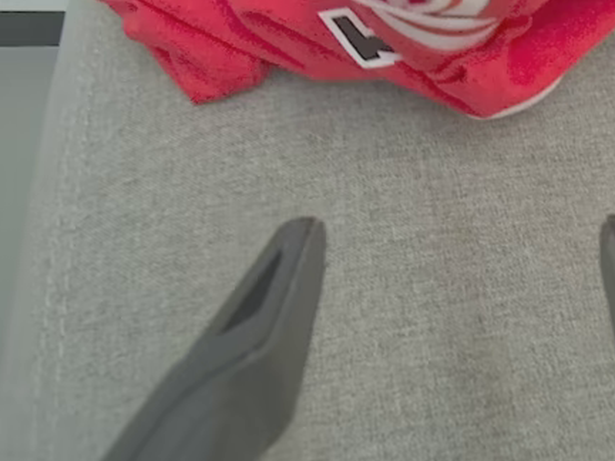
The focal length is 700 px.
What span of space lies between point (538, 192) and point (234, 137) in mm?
80

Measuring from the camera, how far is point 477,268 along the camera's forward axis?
156 millimetres

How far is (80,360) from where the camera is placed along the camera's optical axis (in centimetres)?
16.0

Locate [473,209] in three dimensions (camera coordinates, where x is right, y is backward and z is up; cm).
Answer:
(3.9, -16.3, 0.5)

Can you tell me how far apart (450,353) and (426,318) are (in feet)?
0.033

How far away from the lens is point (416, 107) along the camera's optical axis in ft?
0.591

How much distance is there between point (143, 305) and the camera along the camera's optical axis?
16.6 cm

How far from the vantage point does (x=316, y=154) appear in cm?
18.1

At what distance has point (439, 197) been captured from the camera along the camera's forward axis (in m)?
0.167

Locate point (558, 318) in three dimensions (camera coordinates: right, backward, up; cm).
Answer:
(5.5, -14.6, -2.0)

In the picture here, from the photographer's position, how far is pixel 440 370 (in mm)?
147

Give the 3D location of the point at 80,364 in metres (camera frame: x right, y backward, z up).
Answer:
(-0.046, -0.160, -0.028)

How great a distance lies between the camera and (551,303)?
5.82 inches

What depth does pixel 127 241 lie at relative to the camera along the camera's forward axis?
0.175m

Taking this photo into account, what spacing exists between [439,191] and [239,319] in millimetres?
84
